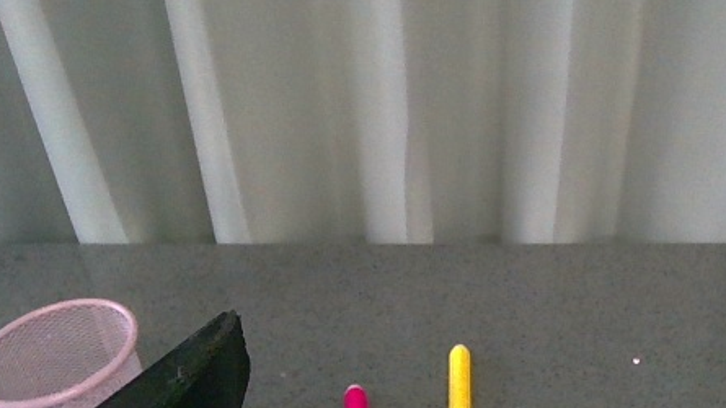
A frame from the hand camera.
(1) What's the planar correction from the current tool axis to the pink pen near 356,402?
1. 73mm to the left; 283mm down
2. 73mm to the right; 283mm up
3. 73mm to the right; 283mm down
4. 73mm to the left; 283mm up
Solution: 1.
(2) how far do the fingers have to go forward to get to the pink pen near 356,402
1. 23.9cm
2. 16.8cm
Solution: 1.
